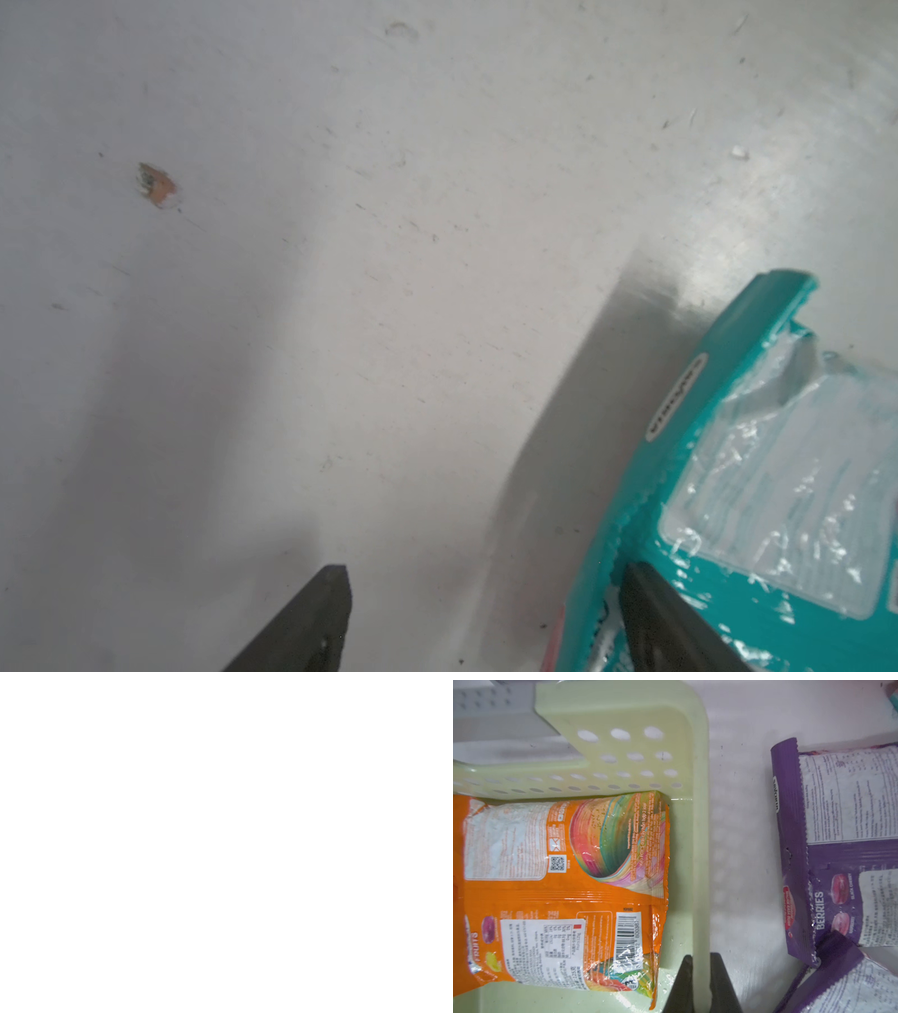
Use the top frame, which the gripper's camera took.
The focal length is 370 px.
In this picture, the teal candy bag at pixel (x=807, y=494) is left of the gripper or right?

Right.

Camera distance of the teal candy bag at pixel (x=807, y=494)?

Approx. 3.6 inches.

